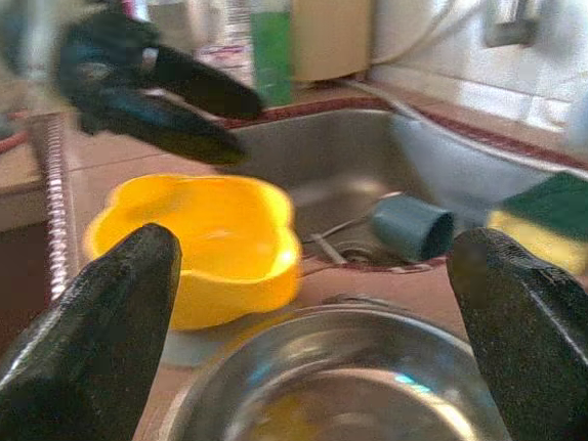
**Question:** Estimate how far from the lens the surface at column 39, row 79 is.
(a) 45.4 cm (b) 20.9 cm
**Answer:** (b)

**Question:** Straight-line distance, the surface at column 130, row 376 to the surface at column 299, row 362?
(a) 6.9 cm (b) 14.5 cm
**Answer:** (b)

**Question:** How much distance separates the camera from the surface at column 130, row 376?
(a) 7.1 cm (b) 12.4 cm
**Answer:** (a)

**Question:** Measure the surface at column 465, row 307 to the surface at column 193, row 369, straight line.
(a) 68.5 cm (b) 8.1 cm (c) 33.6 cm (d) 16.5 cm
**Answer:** (d)

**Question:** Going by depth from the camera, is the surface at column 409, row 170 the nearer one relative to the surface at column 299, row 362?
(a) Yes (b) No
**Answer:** (b)

